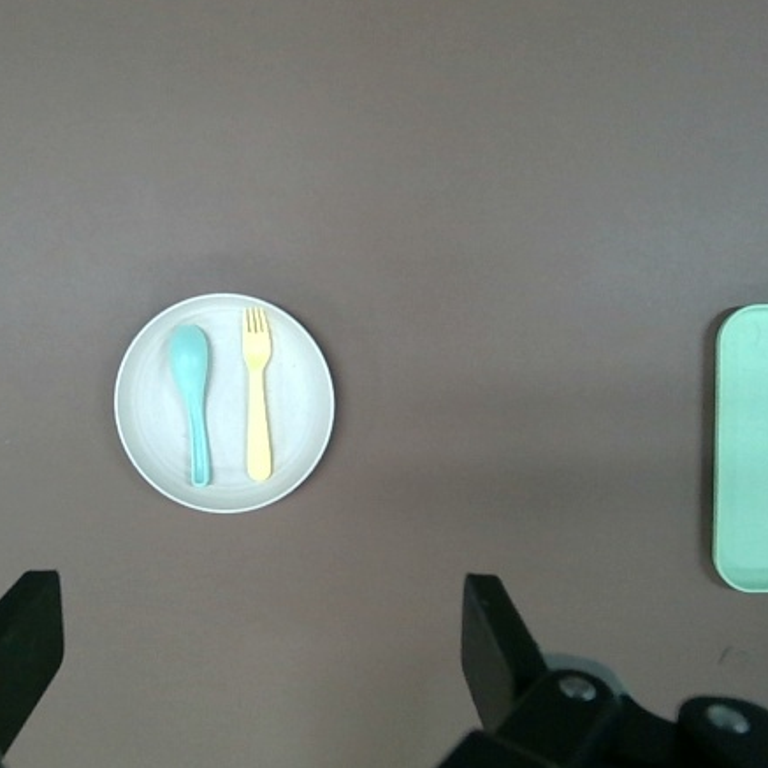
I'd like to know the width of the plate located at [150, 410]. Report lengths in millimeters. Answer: Somewhere near 200 mm.
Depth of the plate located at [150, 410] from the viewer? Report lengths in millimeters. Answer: Approximately 636 mm.
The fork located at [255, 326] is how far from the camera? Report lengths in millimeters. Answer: I'd say 625 mm.
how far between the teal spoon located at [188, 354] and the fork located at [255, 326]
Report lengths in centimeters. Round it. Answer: Around 7 cm.
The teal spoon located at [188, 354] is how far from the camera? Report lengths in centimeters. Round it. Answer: Roughly 62 cm from the viewpoint.
